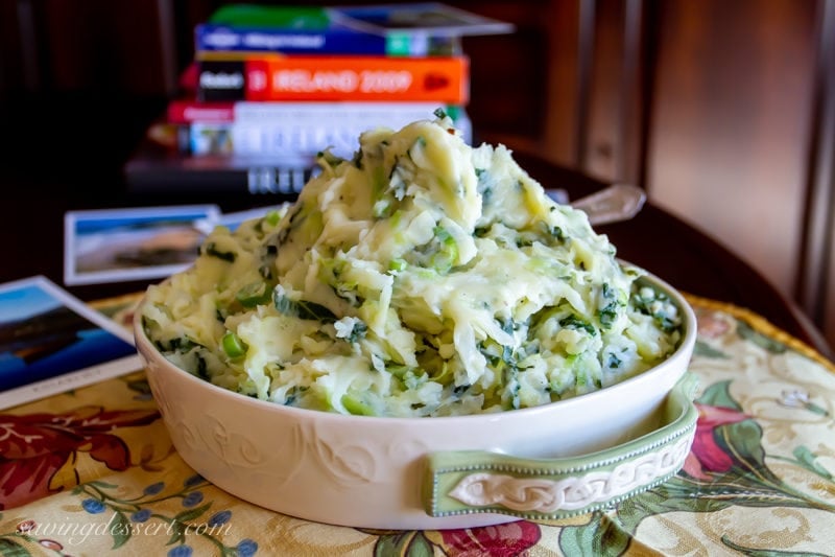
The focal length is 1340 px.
Please compare the red book spine at x=357, y=78 and the white ceramic serving dish at x=434, y=450 and say which is nearer to the camera.
the white ceramic serving dish
please estimate depth for the decorative dish handle
In cm, please.
roughly 54.6 cm
Tell me the distance from the viewpoint to the mashed potato dish at x=413, y=288. In cm, please.
roughly 57.4 cm
Which is closest to the camera between the white book spine at x=310, y=128 and the postcard at x=130, y=242?
the postcard
How much distance lies between the postcard at x=130, y=242 and the white ceramic serving dish at x=434, y=450, point to point? In cm, please.
roughly 43.8 cm
Is it the spot at pixel x=364, y=301 or the spot at pixel x=412, y=88 that's closer to the camera?
the spot at pixel x=364, y=301
is the spot at pixel x=214, y=83 nearer to camera compared to the spot at pixel x=763, y=301
Return a boolean.
false
